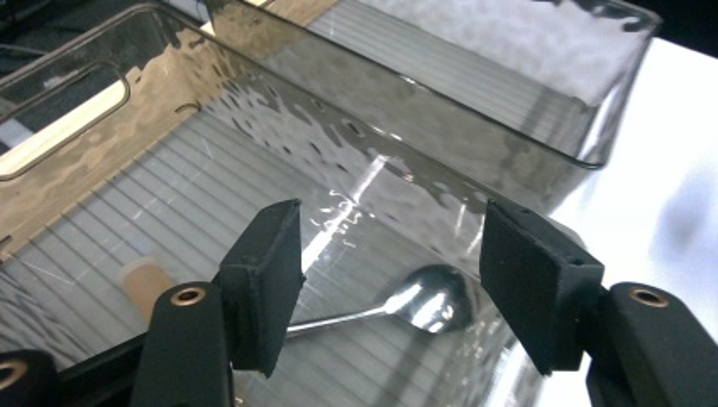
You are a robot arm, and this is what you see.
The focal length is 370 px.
At what distance from the camera does the spoon at column 398, row 307 appear?
Answer: 201 mm
Determine whether point column 153, row 70 or point column 557, row 29 is closer to the camera.
Answer: point column 153, row 70
Say the depth of point column 596, row 287.
Answer: 70 mm
How far back from the lens is point column 598, row 207?
Answer: 247 mm
is point column 359, row 19 nearer to camera compared to point column 66, row 148
Answer: no
What is the depth value of point column 713, row 124?
Answer: 292 mm
how far is point column 66, row 148 from point column 153, row 70 in real life
Answer: 68 mm
